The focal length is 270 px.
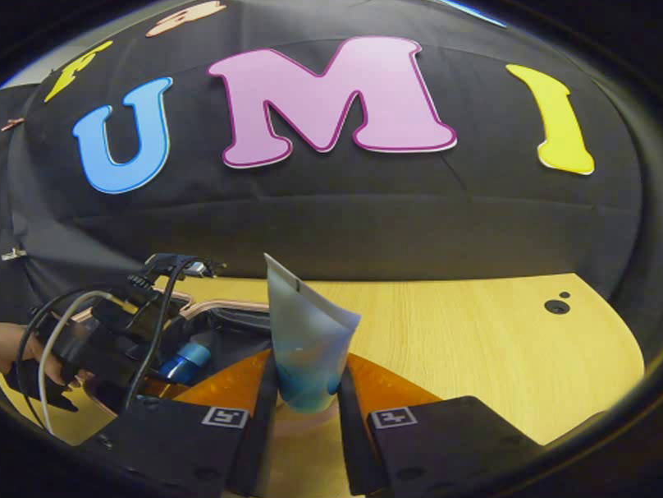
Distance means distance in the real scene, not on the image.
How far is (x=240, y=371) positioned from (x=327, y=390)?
0.143 ft

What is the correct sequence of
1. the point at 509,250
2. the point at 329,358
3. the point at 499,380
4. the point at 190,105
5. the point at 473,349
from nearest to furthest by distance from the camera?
1. the point at 329,358
2. the point at 499,380
3. the point at 473,349
4. the point at 190,105
5. the point at 509,250

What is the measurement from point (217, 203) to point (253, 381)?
42.9 centimetres

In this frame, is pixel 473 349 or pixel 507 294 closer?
pixel 473 349

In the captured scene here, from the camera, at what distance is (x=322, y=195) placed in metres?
0.42

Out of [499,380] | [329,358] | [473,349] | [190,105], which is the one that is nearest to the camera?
[329,358]

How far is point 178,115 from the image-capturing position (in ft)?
1.25

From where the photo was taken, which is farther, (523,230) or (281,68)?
(523,230)

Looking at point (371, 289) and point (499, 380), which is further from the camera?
point (371, 289)

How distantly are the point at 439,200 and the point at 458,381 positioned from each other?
1.012ft

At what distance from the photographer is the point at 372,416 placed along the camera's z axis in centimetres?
6.9

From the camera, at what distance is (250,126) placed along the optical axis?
37.8 centimetres

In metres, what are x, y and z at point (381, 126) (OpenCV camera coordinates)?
(0.080, -0.212, 0.355)

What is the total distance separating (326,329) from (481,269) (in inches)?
18.78

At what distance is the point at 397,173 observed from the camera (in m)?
0.39

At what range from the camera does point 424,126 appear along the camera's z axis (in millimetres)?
345

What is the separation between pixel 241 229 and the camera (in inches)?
18.77

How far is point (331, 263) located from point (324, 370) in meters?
0.40

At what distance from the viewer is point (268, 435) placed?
0.208 ft

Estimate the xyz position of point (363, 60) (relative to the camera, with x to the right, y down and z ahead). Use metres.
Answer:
(0.063, -0.341, 0.313)

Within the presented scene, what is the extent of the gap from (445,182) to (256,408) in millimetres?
418

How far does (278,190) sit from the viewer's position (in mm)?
426

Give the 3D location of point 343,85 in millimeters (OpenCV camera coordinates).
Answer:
(27, -290, 335)
